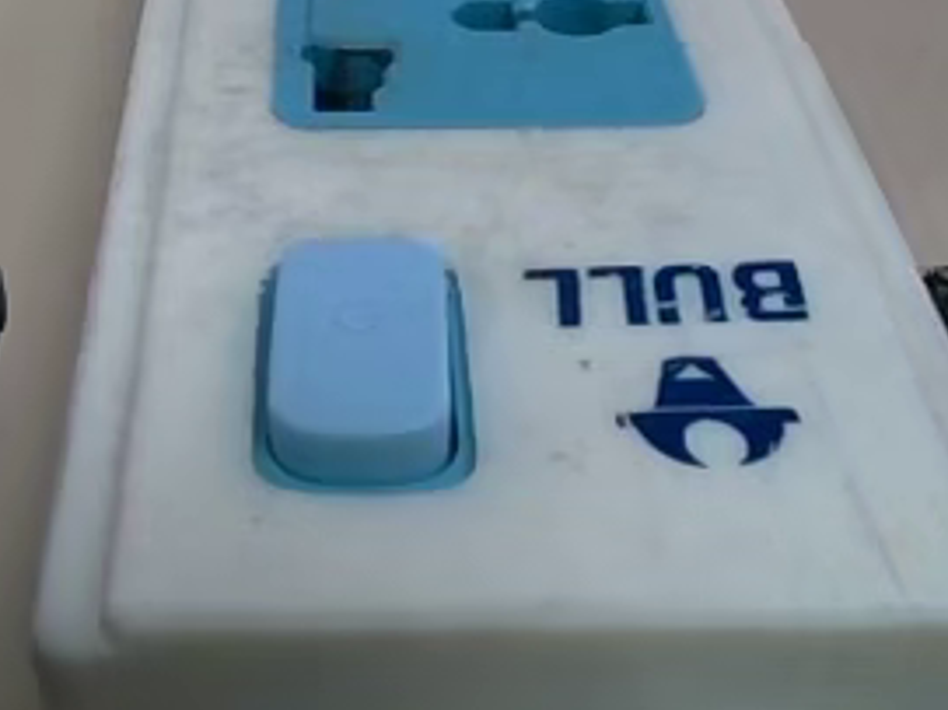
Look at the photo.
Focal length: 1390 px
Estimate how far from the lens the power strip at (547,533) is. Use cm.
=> Around 7.5 centimetres
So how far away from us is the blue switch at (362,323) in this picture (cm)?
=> Around 8.3 centimetres
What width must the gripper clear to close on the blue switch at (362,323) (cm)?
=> Around 1.1 centimetres
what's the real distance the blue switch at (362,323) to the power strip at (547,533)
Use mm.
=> Around 16 millimetres
